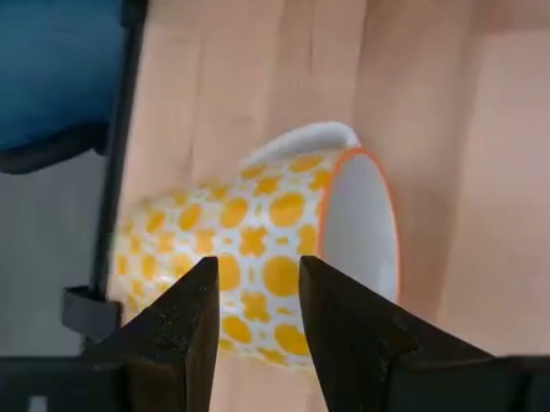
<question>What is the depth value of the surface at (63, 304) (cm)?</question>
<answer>roughly 27.7 centimeters</answer>
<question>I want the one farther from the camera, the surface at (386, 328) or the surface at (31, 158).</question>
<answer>the surface at (31, 158)</answer>
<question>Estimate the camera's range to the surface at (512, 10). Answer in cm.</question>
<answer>roughly 17.8 centimeters</answer>
